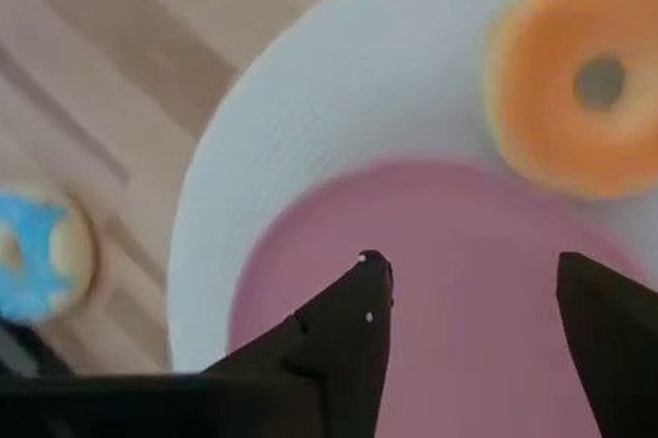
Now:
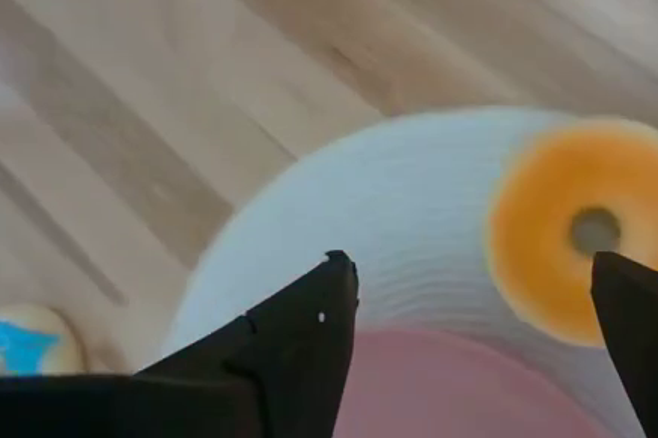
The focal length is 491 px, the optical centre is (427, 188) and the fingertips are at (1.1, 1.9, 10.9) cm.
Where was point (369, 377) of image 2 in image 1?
[378, 223]
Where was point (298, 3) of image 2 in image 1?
out of view
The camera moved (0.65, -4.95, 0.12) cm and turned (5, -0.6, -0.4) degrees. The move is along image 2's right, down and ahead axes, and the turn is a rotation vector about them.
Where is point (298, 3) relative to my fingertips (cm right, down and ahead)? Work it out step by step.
Same point in image 1: out of view, so can't triangulate
Depth by eye: about 23.6 cm
Right of the camera = (x - centre x) * depth / focal length = (298 - 427) * 23.6 / 491 = -6.2 cm
Down from the camera = (y - centre y) * depth / focal length = (3 - 188) * 23.6 / 491 = -8.9 cm
From the fingertips = (right, down, depth) - fingertips = (-6.2, -8.9, 23.6) - (1.1, 1.9, 10.9) = (-7.3, -10.8, 12.7) cm
Between the fingers? no
